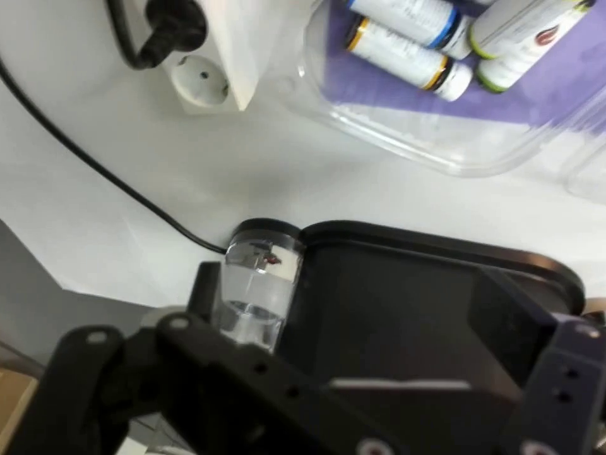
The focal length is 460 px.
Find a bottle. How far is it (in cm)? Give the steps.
Position in the image: (420, 65)
Edge pixels: (349, 31), (466, 87)
Size in pixels = √((466 − 349)² + (87 − 31)²) = 130 px
Real size ≈ 7.7 cm
Distance = focal length × real size / size in pixels = 460 × 7.7 / 130 = 27.2 cm
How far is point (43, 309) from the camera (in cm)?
132.7
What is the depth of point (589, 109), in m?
0.294
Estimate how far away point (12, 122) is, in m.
0.474
